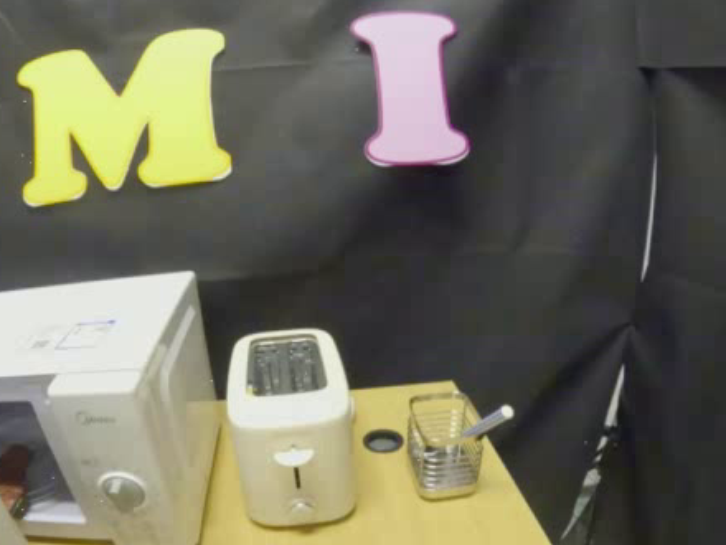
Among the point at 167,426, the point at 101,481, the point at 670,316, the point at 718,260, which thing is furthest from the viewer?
the point at 670,316

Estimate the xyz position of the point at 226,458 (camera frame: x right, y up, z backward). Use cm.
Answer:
(-17.2, -26.3, -61.6)

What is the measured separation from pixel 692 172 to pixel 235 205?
29.93 inches

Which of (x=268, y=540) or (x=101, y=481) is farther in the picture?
(x=268, y=540)

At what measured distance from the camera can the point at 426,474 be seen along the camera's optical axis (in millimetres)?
538

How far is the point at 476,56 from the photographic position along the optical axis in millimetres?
806

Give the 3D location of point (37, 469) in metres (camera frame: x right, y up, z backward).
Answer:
(-0.390, -0.252, -0.505)

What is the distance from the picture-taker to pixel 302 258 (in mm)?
860

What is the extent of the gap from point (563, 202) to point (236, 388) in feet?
2.168

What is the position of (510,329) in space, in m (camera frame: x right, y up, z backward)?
(0.268, -0.110, -0.929)

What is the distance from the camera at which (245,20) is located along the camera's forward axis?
0.773 metres

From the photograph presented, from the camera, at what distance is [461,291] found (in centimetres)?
90.4

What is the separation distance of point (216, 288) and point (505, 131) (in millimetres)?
564

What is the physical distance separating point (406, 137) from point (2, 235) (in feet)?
2.308

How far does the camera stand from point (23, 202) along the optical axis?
0.765 meters

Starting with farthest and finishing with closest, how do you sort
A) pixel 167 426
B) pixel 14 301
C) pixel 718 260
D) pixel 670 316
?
pixel 670 316 > pixel 718 260 > pixel 14 301 > pixel 167 426

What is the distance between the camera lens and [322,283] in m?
0.873

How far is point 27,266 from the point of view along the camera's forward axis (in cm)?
78.8

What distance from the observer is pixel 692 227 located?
2.549 ft

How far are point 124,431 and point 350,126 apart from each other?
63.2 cm

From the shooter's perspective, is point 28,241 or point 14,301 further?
point 28,241

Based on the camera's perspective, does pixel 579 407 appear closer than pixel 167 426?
No

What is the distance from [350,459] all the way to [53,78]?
82.4cm
